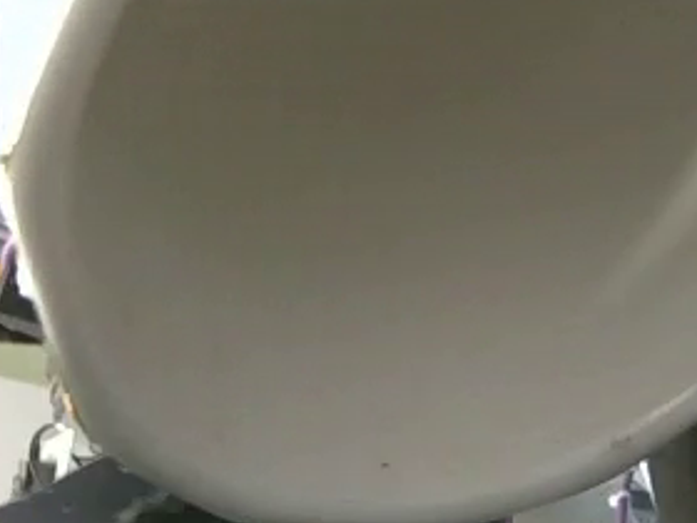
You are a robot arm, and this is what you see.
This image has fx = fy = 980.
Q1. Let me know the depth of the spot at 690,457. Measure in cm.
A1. 10.4 centimetres

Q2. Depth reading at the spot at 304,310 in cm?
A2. 9.6 centimetres

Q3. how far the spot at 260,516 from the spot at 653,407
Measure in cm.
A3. 4.1 centimetres

